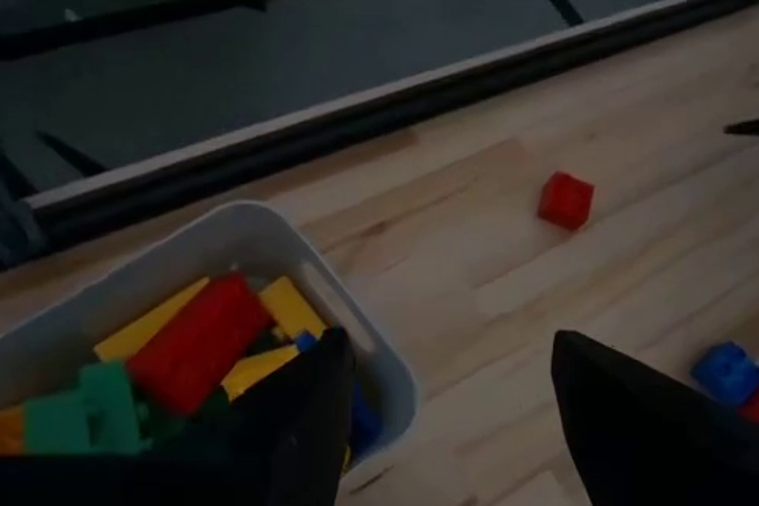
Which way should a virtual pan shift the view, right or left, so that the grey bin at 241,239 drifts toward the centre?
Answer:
Left
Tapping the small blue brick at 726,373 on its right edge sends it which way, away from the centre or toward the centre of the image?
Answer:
Toward the centre
